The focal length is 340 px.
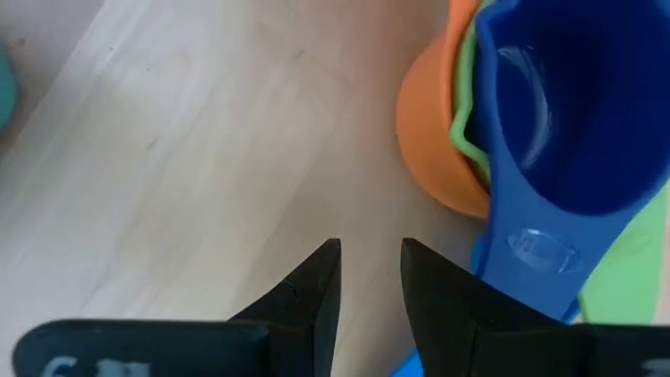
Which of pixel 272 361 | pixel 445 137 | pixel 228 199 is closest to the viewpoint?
pixel 272 361

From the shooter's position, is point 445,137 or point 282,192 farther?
point 282,192

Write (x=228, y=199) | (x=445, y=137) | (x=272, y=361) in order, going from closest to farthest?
1. (x=272, y=361)
2. (x=445, y=137)
3. (x=228, y=199)

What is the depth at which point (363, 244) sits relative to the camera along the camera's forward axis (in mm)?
149

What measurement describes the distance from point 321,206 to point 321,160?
0.76 inches

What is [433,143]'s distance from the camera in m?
0.12

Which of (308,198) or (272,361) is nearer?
(272,361)

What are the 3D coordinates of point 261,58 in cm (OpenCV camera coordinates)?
(-3.1, -5.4, 13.6)

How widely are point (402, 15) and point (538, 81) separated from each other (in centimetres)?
6.4

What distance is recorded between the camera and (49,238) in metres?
0.12

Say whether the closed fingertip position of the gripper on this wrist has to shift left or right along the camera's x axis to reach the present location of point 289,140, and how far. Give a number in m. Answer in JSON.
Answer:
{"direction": "left", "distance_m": 0.030}

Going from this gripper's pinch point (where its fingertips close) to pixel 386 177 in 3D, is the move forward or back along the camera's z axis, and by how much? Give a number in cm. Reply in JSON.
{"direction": "forward", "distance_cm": 4.1}

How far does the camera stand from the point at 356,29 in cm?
14.5

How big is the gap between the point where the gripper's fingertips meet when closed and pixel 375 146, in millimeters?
56

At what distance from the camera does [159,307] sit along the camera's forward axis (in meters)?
0.13

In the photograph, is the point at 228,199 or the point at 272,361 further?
the point at 228,199

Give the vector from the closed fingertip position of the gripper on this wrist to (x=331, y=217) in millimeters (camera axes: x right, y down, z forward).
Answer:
(-13, -9, 35)

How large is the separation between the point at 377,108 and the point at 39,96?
0.13 m

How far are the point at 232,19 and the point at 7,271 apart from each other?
122 mm

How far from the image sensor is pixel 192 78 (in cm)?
13.1

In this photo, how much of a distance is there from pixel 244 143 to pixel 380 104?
6.1cm

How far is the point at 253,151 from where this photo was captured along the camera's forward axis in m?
0.14

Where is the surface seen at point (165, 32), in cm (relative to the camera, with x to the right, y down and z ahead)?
(-6.6, -6.1, 12.8)

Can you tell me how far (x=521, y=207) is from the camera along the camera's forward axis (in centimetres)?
9.9

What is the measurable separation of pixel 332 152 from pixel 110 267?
0.315 ft

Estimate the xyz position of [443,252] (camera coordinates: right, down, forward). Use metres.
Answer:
(0.049, 0.028, 0.158)

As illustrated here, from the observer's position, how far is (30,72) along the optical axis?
118 millimetres
